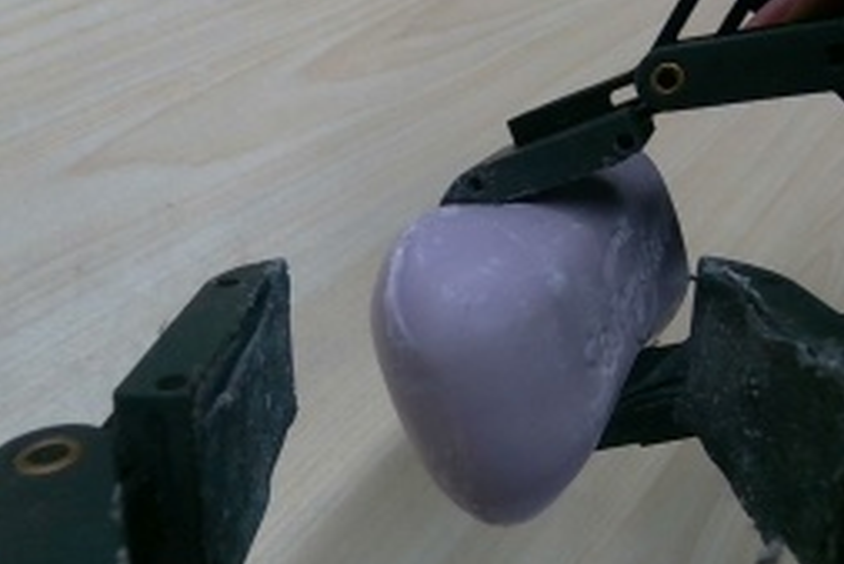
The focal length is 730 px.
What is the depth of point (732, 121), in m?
0.361
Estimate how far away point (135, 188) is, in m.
0.214
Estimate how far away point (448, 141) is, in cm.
27.5
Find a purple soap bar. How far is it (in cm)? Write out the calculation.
Location: (528, 292)
Edge pixels: (504, 205), (576, 469)
Size in the image = √((576 - 504)² + (469 - 205)²) = 274 px
Real size ≈ 4.6 cm
Distance from the camera = focal length × real size / size in the image = 730 × 4.6 / 274 = 12.3 cm
